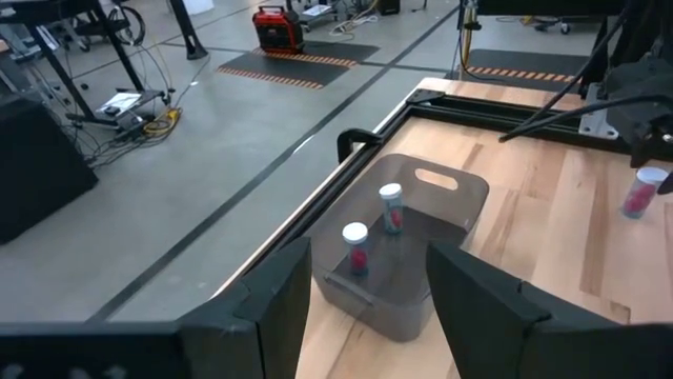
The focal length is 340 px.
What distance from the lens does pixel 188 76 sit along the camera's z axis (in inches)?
143.92

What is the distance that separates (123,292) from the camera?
5.181ft

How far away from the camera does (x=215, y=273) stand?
5.215ft

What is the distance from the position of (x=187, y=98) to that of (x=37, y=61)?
180.1 cm

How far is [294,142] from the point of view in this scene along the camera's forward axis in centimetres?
237.3

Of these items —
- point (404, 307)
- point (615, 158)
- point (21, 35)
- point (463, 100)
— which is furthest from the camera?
point (21, 35)

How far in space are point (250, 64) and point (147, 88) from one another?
42.37 inches

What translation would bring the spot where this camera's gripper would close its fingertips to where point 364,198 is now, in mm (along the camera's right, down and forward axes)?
(22, -12, 329)

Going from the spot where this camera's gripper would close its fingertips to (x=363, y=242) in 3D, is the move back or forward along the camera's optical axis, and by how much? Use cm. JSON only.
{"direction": "forward", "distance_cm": 26.0}

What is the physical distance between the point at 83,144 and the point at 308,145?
2.00 metres

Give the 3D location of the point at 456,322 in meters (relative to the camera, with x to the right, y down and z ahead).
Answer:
(0.029, 0.032, 0.085)

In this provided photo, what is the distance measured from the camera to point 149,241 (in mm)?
1824

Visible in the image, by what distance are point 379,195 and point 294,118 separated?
229.3 centimetres

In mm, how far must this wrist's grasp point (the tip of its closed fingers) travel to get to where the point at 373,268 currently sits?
314

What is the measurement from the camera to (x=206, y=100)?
313.9 cm

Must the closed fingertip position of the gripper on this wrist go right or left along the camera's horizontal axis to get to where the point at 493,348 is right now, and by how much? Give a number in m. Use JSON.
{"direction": "right", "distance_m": 0.021}

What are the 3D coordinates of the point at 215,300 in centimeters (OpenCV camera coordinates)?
(-2.4, 2.1, 6.6)

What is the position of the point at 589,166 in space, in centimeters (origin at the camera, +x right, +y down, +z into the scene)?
(36.9, -3.8, 49.8)

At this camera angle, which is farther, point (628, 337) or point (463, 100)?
point (463, 100)

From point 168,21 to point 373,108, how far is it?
13.414 ft

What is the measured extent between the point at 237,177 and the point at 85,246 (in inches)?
35.53

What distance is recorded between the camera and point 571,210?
1.446 ft

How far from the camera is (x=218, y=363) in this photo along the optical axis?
0.142 ft

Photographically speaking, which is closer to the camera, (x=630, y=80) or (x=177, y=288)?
(x=630, y=80)

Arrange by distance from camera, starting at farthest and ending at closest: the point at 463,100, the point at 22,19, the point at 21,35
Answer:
the point at 21,35 → the point at 22,19 → the point at 463,100

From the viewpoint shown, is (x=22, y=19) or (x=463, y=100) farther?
(x=22, y=19)

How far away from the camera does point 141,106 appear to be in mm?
3197
